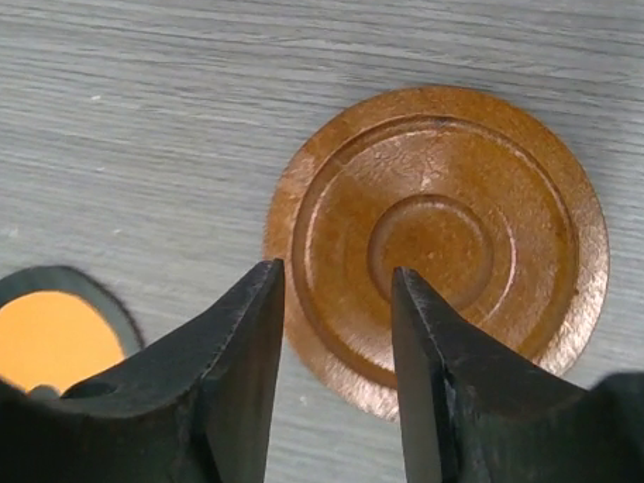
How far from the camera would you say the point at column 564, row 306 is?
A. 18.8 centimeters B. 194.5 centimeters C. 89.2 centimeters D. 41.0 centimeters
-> A
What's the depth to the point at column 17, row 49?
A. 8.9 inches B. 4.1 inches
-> A
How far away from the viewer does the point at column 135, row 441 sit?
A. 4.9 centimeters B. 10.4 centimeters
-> A
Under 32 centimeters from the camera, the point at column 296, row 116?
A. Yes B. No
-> A
